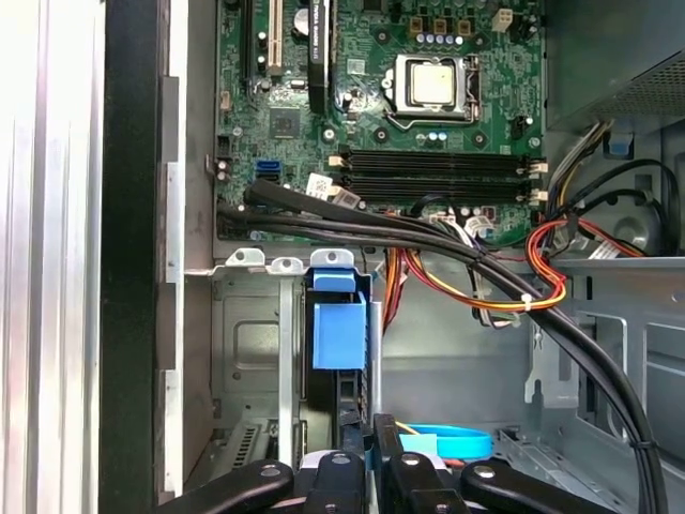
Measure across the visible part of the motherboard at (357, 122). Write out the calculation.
True span ~ 24.8 cm
Opposite edges: (216, 122), (543, 122)
Apparent span = 543 - 216 = 327 px
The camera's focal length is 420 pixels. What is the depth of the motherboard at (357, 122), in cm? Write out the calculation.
Distance = focal length * true span / apparent span = 420 * 24.8 / 327 = 31.9 cm
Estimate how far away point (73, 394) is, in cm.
31.2
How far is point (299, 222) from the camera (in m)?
0.244
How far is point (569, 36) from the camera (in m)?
0.305
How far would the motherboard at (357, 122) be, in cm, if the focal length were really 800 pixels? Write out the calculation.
Distance = focal length * true span / apparent span = 800 * 24.8 / 327 = 60.7 cm
